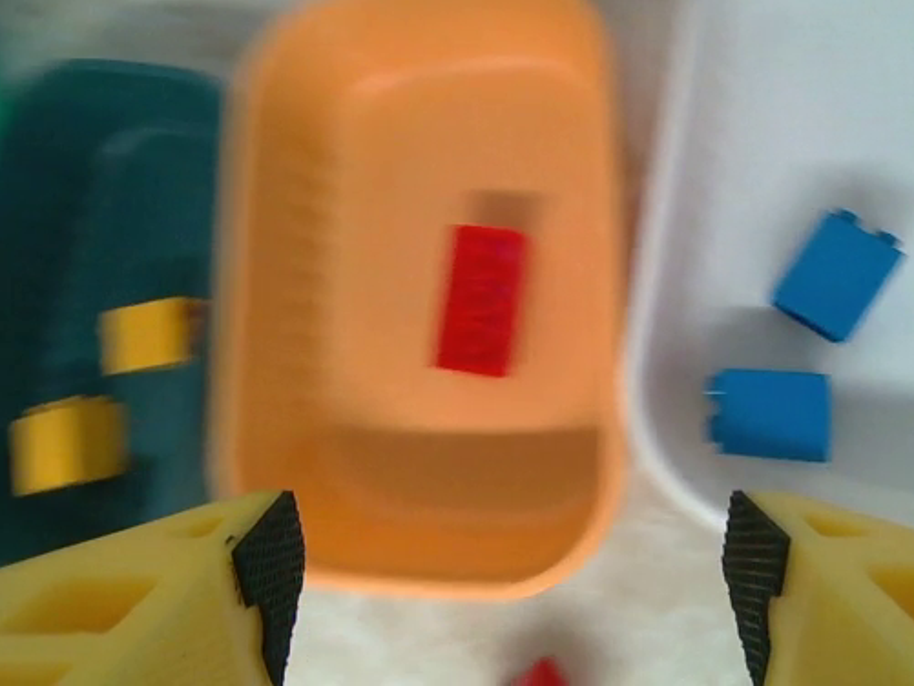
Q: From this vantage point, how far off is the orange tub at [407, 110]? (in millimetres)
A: Roughly 358 millimetres
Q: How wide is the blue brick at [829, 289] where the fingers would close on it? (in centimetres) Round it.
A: Roughly 3 centimetres
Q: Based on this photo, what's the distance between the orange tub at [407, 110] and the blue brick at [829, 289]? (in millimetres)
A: Roughly 211 millimetres
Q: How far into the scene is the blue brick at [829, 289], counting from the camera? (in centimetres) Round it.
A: Roughly 26 centimetres
